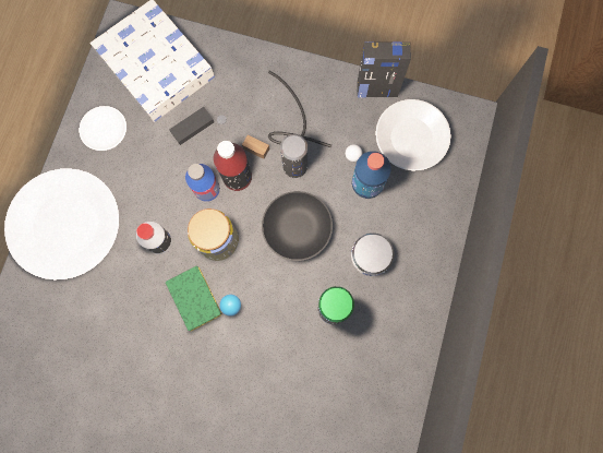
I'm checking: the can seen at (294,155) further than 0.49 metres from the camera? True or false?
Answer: true
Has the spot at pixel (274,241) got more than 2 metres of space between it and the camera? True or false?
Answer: false
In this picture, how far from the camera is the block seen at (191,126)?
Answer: 1.31 metres
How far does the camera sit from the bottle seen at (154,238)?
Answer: 1.19 metres
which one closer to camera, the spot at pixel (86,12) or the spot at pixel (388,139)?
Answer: the spot at pixel (388,139)
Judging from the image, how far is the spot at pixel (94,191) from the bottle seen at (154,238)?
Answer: 0.21 metres
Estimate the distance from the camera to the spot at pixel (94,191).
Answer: 1.30 metres
